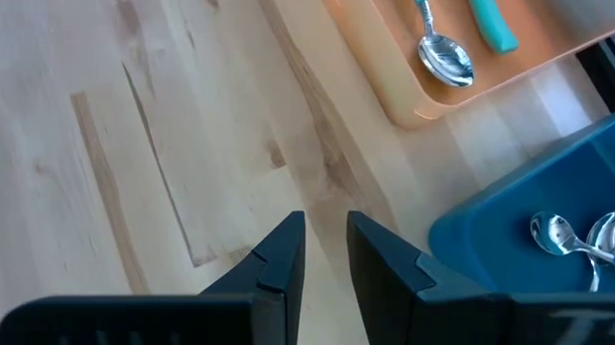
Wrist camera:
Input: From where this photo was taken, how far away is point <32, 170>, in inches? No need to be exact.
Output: 9 in
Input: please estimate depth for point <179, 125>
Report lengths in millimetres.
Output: 244 mm
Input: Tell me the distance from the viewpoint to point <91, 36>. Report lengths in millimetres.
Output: 253 mm
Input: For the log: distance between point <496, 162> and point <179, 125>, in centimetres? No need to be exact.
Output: 25 cm
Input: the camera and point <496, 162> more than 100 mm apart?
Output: yes
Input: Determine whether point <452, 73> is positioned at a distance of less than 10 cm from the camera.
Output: no
